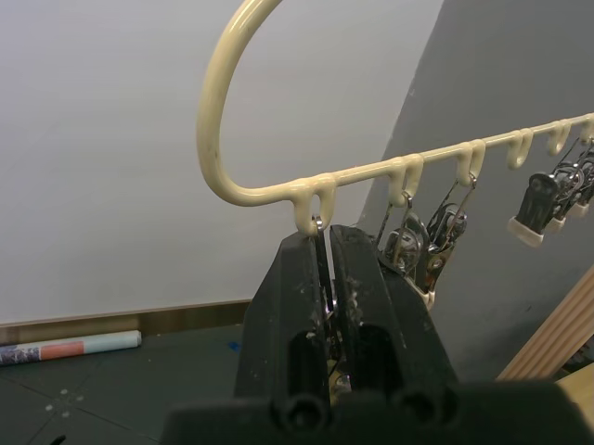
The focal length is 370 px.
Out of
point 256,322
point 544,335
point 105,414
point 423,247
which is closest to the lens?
point 256,322

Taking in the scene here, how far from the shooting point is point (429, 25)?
869mm

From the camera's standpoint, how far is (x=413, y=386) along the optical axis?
0.185 ft

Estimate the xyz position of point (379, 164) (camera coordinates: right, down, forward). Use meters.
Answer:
(0.025, -0.018, 0.116)

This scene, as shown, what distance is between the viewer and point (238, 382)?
6.0 centimetres

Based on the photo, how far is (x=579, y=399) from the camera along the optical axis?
1.305ft

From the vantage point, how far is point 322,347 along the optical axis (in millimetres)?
63

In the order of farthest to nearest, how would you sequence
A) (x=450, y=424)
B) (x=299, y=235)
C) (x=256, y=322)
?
(x=299, y=235)
(x=256, y=322)
(x=450, y=424)

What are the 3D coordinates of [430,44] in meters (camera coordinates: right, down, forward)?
(0.316, -0.425, 0.881)

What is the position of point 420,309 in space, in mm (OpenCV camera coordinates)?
(23, 17, 68)

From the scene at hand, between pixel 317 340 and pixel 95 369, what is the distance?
1.058 metres

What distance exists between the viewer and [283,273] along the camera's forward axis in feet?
0.251

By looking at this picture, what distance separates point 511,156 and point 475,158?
5.2 cm

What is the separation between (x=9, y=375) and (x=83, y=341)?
6.18 inches

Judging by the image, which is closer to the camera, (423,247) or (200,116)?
(200,116)

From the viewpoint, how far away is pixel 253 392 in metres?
0.057

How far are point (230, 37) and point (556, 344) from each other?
538mm

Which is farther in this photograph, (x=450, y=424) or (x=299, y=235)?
(x=299, y=235)

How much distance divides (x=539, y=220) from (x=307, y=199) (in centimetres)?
16.4

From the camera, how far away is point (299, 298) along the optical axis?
0.069 meters

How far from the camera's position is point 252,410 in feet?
0.166
